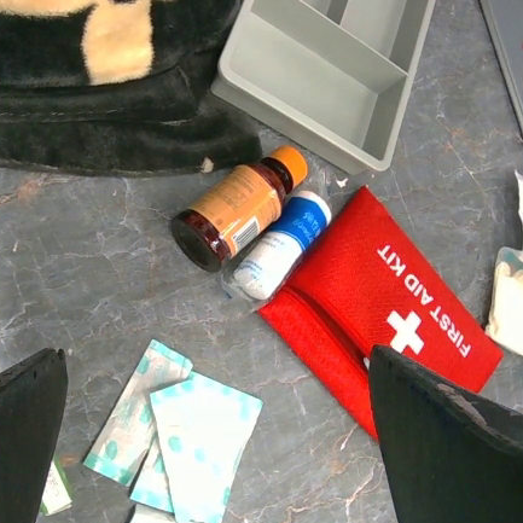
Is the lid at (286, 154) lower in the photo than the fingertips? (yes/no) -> No
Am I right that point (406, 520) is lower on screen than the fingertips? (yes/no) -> Yes
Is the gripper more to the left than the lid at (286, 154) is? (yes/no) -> Yes
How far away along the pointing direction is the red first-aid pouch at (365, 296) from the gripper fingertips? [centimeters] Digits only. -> 15.5
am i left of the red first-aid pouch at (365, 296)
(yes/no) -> Yes
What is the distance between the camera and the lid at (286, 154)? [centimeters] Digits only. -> 35.3
